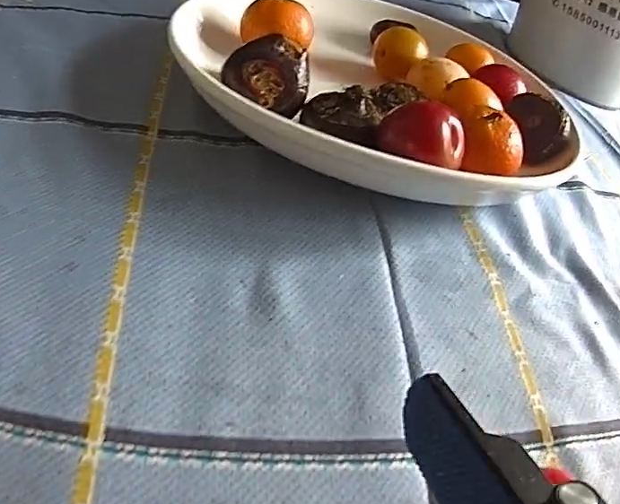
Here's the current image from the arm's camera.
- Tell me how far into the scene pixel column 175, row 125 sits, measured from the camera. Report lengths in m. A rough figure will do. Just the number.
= 0.27
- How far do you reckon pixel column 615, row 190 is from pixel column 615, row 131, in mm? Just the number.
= 123
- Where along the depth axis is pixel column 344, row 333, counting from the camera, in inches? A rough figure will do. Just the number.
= 8
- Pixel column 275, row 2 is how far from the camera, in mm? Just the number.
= 313
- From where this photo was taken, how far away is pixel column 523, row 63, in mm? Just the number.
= 494
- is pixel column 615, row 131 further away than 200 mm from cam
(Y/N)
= Y.
